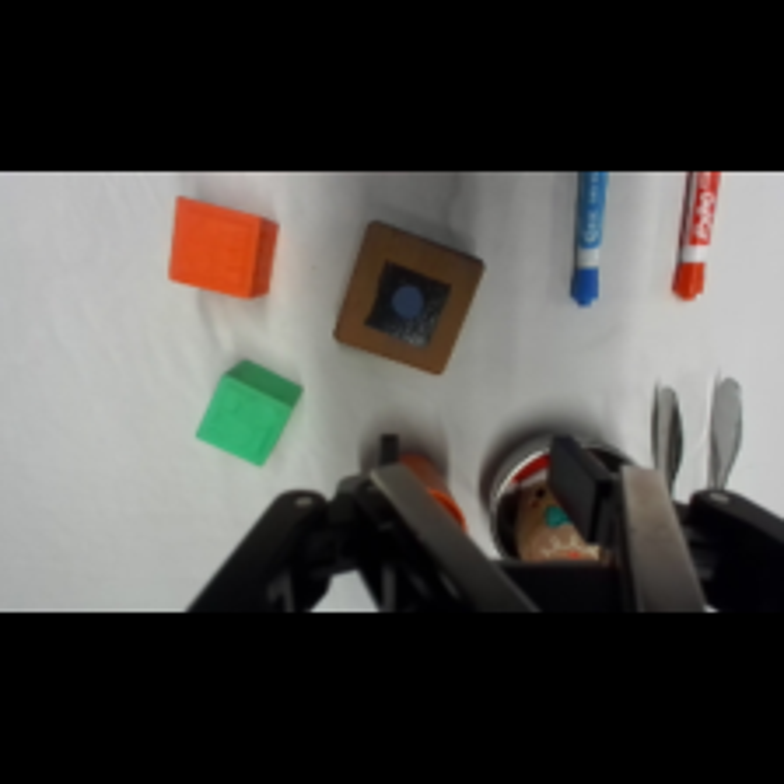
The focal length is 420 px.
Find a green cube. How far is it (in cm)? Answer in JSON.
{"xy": [246, 411], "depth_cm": 32.1}
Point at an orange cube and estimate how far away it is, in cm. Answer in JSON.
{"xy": [222, 246], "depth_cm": 28.9}
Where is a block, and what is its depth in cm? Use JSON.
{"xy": [411, 299], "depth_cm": 31.5}
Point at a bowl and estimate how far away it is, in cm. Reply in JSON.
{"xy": [526, 470], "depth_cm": 35.6}
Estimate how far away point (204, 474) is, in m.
0.39
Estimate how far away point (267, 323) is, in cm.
35.4
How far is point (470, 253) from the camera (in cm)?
34.2
